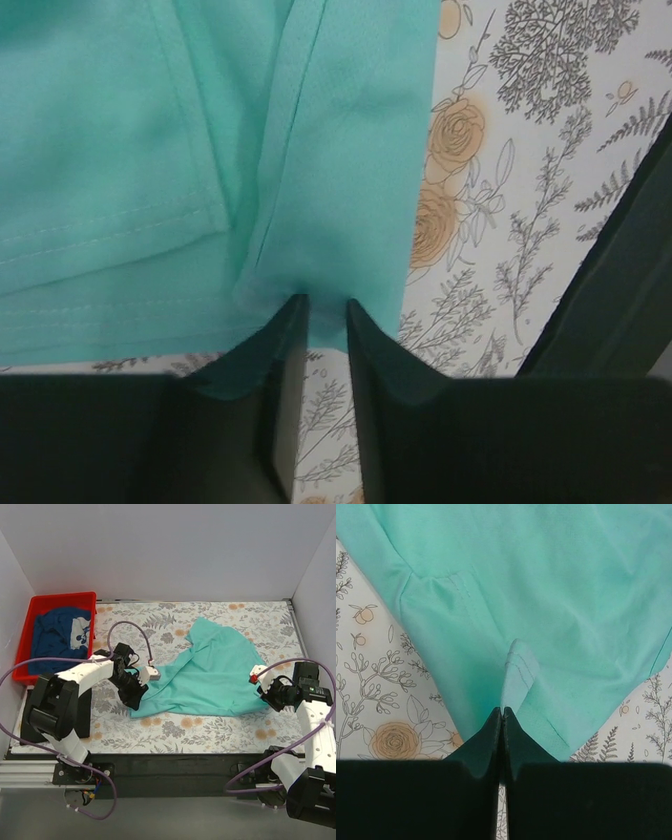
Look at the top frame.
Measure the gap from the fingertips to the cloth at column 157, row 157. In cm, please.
Around 7.4 centimetres to the cloth at column 157, row 157.
